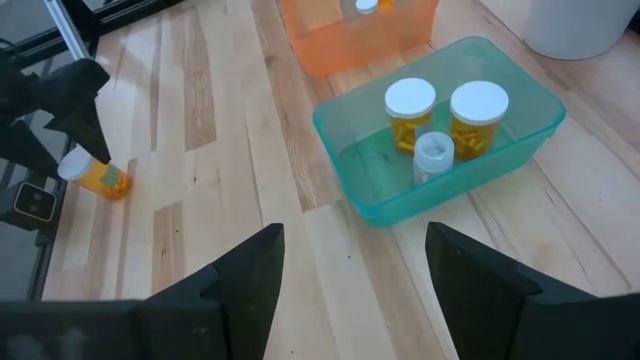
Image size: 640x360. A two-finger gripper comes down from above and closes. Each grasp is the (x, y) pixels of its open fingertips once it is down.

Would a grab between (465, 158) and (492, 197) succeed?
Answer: Yes

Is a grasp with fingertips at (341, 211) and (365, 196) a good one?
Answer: Yes

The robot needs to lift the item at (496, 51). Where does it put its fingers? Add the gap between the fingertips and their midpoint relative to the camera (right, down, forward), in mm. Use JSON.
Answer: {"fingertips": [[448, 166], [466, 207]], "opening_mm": 42, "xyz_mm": [115, 2, 278]}

